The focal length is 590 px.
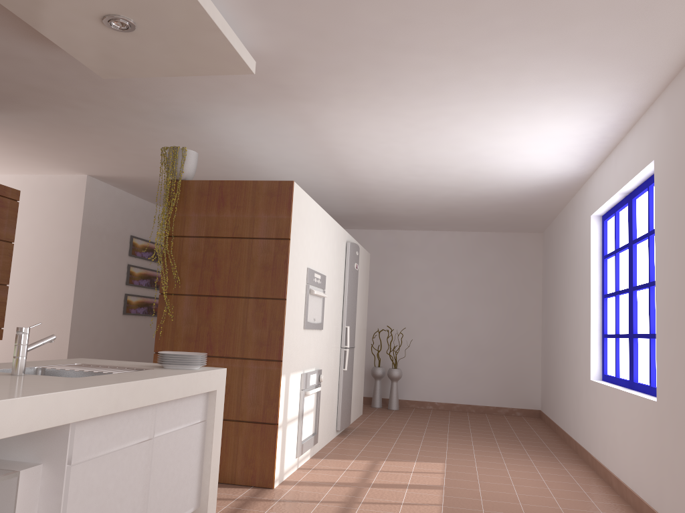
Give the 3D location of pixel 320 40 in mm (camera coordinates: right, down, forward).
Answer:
(-116, -1116, 3059)

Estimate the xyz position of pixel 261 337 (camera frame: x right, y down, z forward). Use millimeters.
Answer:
(-528, 532, 3883)

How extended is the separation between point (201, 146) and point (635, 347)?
372 cm

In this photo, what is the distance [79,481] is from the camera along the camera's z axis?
1.90 m

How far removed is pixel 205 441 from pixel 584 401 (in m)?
3.73

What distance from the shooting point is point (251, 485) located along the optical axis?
12.4 ft

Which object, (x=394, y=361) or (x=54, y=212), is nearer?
(x=54, y=212)

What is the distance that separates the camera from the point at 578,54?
3061 mm

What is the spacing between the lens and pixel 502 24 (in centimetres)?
281

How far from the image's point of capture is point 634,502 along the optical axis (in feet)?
12.2

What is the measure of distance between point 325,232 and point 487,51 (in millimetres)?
2283

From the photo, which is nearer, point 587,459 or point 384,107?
point 384,107

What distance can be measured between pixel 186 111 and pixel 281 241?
1185 millimetres

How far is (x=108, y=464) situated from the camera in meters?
2.06

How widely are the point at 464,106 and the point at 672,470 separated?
241 cm

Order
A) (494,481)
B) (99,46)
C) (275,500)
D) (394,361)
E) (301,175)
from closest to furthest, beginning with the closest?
(99,46), (275,500), (494,481), (301,175), (394,361)

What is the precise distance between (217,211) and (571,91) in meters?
2.37

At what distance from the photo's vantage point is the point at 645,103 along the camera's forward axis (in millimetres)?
3639

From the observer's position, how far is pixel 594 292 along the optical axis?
5.16 metres

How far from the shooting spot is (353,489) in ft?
12.6

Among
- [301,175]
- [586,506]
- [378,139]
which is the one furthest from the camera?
[301,175]

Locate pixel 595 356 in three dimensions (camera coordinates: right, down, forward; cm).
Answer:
(217, 86, 509)

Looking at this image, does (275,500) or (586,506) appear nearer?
(275,500)
